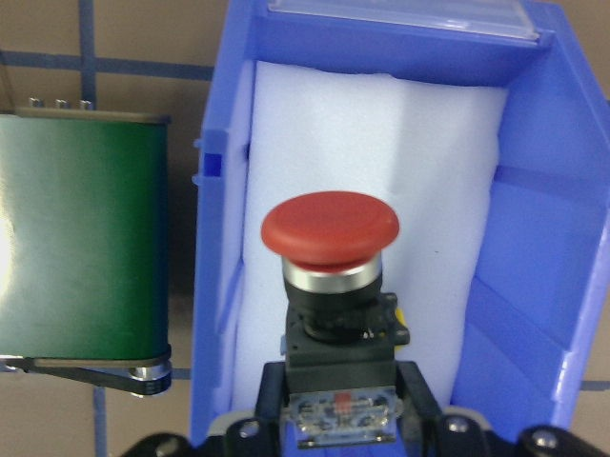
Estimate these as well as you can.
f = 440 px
- Width across the red-capped button at 331,230, please.
a) 8.4 cm
b) 4.3 cm
- b
- I want the one farther from the camera, the blue bin at 540,278 or the red-capped button at 331,230.
a) the blue bin
b) the red-capped button
- a
- distance the blue bin at 540,278 and the red-capped button at 331,230
a) 18.5 cm
b) 6.4 cm
c) 10.9 cm
- a
